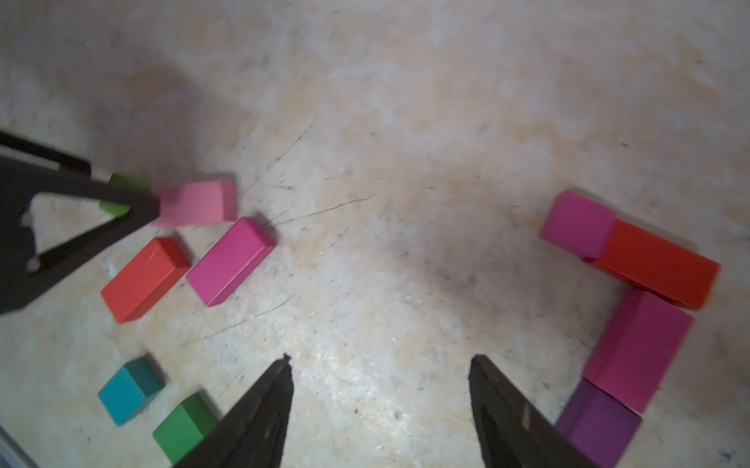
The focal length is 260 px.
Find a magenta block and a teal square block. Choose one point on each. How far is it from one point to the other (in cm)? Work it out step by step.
Magenta block: at (243, 247), depth ≈ 19.1 cm
Teal square block: at (131, 389), depth ≈ 19.2 cm
Offset across the image ≈ 12.8 cm
Depth offset = 19.2 - 19.1 = 0.1 cm
Straight-line distance = √(offset across the image² + depth offset²) = √(12.8² + 0.1²) = 12.8 cm
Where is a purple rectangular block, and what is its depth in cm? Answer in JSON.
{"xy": [597, 423], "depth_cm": 15.2}
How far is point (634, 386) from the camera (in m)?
0.152
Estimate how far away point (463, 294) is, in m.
0.183
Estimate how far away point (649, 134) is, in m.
0.176
